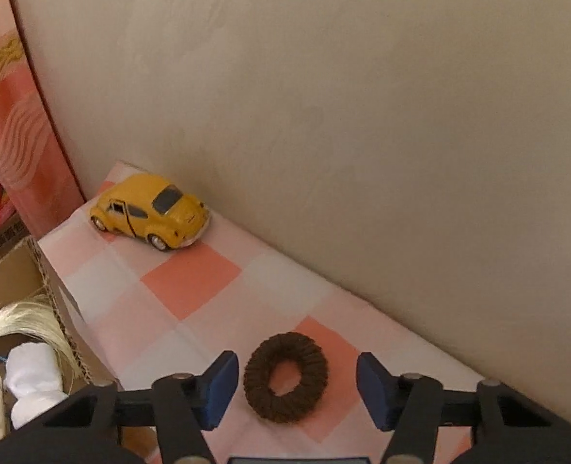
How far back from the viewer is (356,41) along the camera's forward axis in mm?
129

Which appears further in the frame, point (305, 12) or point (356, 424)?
point (356, 424)

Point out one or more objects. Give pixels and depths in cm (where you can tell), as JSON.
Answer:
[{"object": "beige wall", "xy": [400, 141], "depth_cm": 14.3}, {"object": "yellow toy car", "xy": [150, 211], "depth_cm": 24.9}, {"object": "hair ring", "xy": [286, 377]}]

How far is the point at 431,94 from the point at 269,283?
15.3 cm

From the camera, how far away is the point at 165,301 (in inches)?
8.94

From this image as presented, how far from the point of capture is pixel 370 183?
0.166 meters

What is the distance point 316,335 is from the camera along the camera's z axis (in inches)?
7.75

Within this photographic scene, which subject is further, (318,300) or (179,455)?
(318,300)

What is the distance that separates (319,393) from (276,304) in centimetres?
6.9

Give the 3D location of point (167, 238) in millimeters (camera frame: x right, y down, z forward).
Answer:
(-85, 4, 251)

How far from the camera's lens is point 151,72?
0.807 ft

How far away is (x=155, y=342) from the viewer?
0.203 meters

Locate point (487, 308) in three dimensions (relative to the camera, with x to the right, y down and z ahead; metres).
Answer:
(0.097, 0.035, 0.151)

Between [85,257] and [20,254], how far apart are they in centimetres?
8.9

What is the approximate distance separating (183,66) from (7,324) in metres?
0.197

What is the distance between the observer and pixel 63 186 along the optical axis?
0.645m

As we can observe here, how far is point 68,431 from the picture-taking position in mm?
59

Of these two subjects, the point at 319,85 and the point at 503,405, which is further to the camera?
the point at 319,85
